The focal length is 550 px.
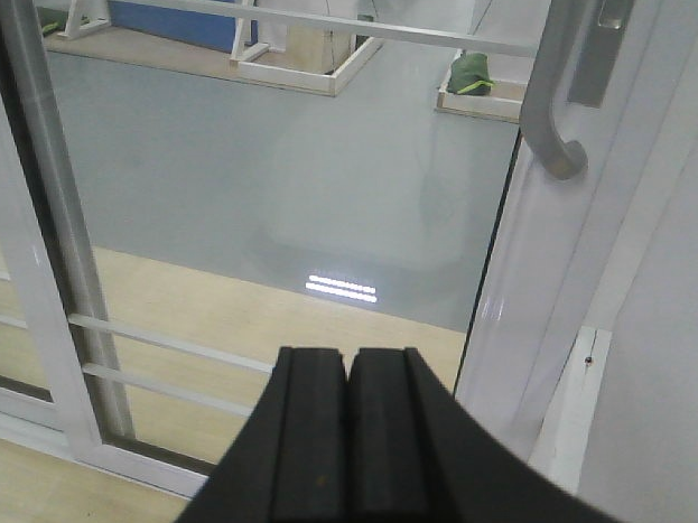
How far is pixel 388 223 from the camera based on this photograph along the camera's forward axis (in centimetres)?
61.6

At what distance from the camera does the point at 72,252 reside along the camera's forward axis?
0.80 m

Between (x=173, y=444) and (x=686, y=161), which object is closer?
(x=686, y=161)

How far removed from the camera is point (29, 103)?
66.7 cm

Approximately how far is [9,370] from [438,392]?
121.0 cm

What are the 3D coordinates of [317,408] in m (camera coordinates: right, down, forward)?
(-0.005, 0.024, 0.093)

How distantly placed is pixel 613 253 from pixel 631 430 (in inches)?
8.43

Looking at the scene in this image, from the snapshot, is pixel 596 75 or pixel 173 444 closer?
pixel 596 75

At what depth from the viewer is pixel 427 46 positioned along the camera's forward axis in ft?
1.60

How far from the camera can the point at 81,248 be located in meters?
0.78

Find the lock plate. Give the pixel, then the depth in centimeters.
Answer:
(601, 47), 43.5 centimeters

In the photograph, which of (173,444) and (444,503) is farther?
(173,444)

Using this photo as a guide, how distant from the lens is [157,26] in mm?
546

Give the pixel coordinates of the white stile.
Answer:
[517, 293]

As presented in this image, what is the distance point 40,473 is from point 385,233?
2.816 ft

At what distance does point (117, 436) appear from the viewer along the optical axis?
1.02 m

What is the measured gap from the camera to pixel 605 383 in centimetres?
62.9

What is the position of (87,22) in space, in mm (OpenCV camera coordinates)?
(-269, -246, 564)

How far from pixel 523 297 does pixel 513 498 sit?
544 millimetres
